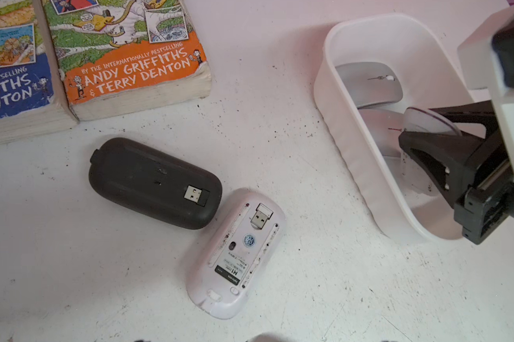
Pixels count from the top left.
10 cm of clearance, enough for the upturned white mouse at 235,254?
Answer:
yes
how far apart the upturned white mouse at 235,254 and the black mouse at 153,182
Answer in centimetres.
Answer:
9.3 cm
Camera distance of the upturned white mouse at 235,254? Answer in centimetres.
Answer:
23.3 cm
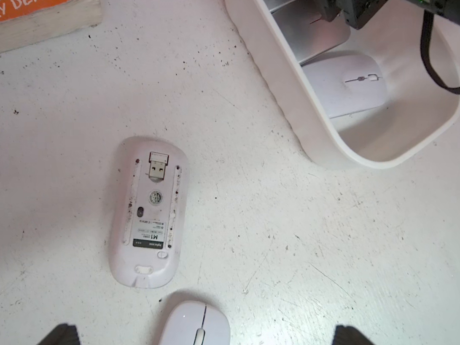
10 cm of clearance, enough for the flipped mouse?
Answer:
yes
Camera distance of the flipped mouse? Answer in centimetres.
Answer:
22.5 cm
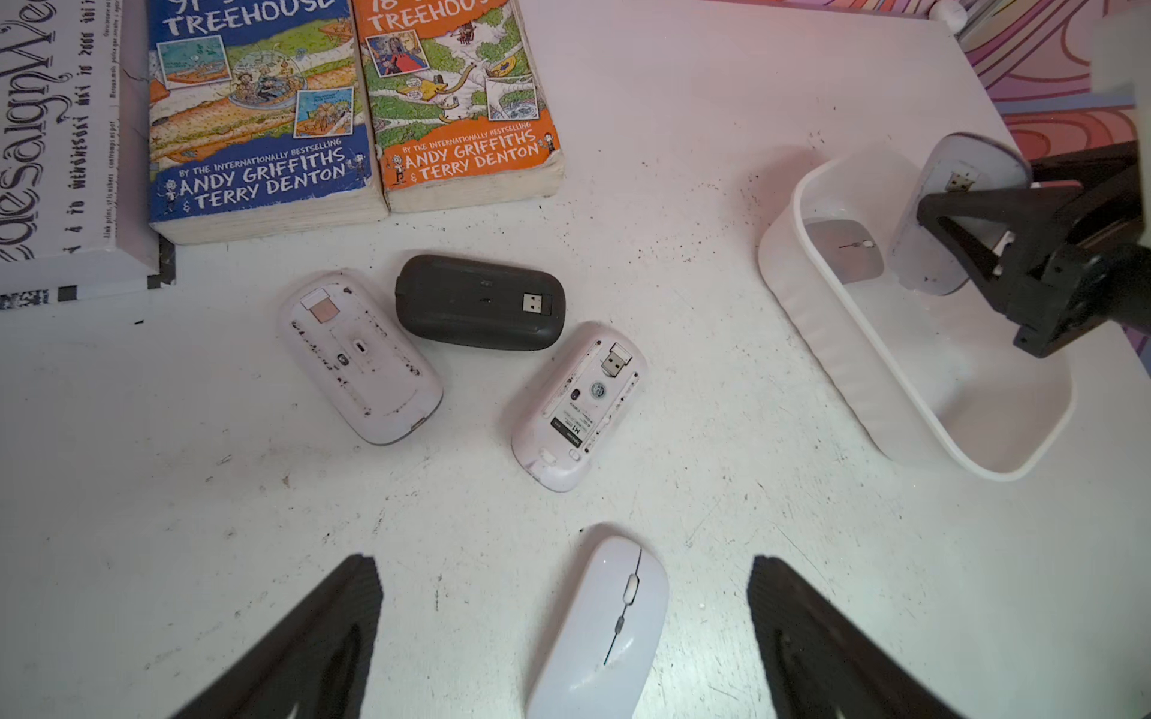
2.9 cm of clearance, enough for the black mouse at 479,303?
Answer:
no
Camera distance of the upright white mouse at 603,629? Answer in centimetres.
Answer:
22.7 cm
